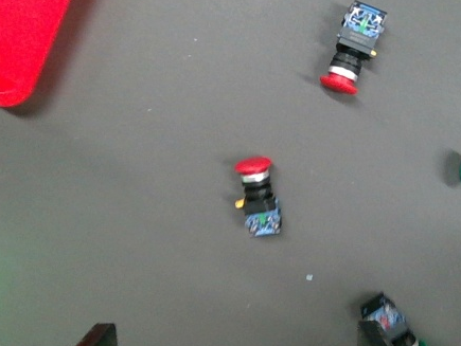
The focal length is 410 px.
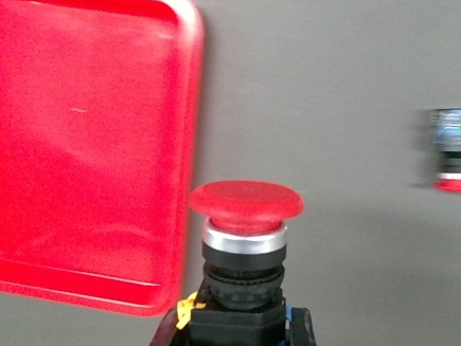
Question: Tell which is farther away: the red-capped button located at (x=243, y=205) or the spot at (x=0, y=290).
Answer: spot at (x=0, y=290)

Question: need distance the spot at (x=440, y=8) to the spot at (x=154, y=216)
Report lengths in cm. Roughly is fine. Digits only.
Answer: 35

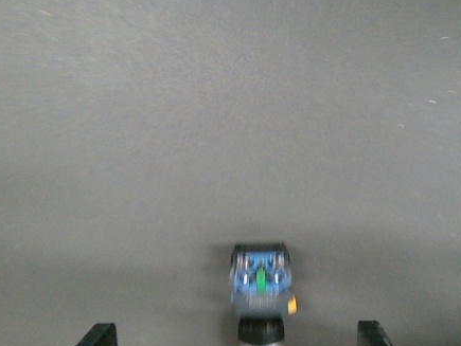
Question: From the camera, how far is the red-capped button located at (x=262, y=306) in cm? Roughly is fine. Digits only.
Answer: 24

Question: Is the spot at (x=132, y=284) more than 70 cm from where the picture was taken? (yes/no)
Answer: No.

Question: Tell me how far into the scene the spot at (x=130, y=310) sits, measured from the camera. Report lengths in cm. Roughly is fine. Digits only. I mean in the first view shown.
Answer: 50

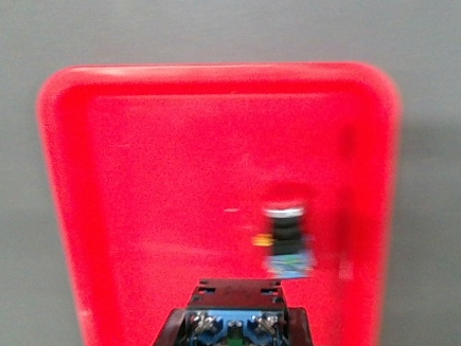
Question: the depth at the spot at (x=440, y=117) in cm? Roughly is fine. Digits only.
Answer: 32

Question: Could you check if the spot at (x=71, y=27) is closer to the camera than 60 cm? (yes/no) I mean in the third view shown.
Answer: Yes.

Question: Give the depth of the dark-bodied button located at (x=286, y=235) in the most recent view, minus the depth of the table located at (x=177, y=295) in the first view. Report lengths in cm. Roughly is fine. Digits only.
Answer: -15

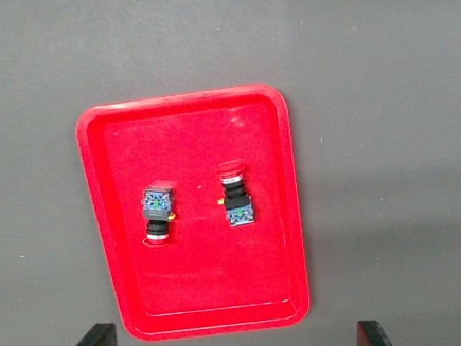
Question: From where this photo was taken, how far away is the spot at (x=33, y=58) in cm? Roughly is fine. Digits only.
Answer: 54

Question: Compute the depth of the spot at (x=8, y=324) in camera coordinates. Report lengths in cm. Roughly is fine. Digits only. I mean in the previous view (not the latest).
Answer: 42

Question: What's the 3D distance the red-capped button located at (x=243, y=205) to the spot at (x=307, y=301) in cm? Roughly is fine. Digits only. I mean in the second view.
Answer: 35

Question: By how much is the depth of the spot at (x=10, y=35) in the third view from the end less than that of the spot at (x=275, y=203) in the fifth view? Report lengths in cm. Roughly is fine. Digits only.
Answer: 29

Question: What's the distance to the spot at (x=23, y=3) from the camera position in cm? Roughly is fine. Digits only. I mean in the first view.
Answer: 44

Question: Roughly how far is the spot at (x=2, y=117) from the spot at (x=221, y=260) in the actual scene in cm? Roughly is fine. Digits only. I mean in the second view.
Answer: 41

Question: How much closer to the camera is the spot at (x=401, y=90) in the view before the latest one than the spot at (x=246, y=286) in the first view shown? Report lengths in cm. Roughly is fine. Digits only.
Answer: 15

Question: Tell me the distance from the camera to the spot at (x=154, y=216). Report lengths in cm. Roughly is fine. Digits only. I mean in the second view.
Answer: 45

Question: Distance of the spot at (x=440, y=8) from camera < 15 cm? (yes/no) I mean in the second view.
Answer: No.

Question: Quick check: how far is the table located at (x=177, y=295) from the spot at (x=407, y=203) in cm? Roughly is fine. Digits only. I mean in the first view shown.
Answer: 28

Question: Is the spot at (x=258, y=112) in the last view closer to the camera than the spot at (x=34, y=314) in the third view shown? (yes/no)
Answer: No.

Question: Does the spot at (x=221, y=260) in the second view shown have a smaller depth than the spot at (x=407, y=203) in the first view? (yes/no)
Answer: Yes.

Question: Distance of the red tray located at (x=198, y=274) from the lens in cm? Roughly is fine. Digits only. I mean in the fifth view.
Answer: 59

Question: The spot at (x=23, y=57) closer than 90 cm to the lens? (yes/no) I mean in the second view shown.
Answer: Yes.

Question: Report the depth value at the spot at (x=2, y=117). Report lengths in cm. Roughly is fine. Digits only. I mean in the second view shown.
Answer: 46

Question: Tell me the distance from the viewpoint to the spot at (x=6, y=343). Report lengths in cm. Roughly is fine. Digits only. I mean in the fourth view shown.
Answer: 43

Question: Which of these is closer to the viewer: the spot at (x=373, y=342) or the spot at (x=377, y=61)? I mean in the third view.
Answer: spot at (x=373, y=342)

